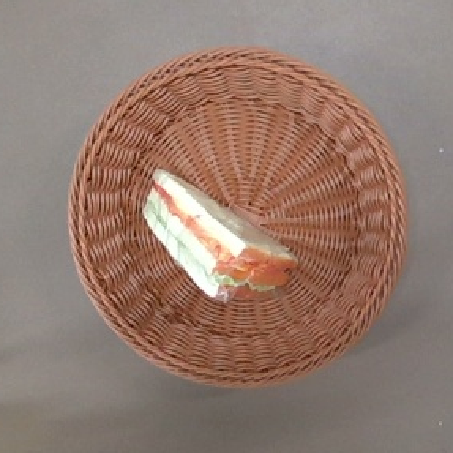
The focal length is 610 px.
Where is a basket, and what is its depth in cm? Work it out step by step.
Pixel: (247, 123)
Opposite edges: (237, 49), (237, 385)
Span in pixels = 385 - 49 = 336 px
Physical span ≈ 28.8 cm
Depth = focal length · physical span / span in pixels = 610 · 28.8 / 336 = 52.3 cm
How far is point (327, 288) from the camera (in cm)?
58.2
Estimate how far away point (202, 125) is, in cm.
54.8
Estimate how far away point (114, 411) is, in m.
0.629
